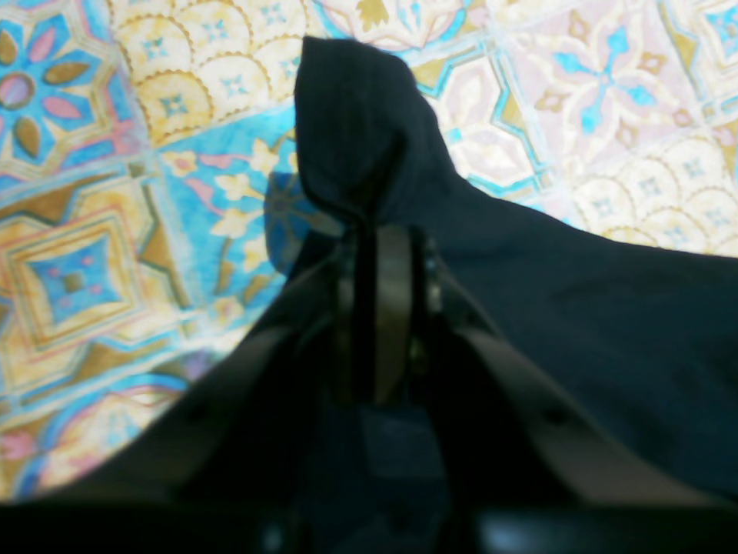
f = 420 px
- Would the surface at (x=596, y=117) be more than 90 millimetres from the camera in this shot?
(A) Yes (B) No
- (A)
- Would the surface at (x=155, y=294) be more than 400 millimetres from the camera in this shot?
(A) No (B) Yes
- (A)
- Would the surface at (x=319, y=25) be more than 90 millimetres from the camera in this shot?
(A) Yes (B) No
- (A)
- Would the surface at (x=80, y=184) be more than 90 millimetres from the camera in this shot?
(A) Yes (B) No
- (A)
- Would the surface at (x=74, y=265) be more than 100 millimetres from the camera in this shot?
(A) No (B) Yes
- (B)
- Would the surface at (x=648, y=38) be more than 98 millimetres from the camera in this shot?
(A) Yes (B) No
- (A)
